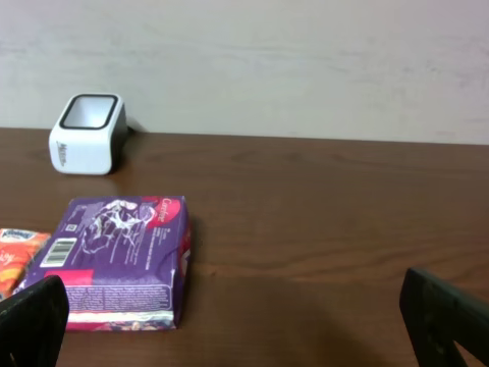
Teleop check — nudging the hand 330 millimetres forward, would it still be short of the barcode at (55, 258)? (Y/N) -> N
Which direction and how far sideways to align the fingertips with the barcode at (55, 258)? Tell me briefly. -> 137 millimetres left, roughly.
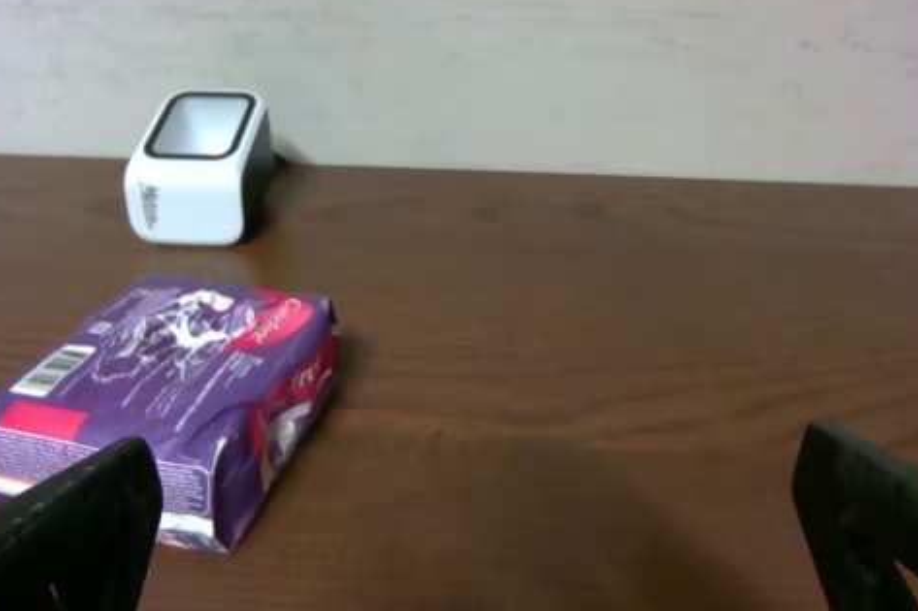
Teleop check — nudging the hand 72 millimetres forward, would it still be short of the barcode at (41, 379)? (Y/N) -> Y
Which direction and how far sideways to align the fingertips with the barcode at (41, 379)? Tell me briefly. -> 183 millimetres left, roughly.
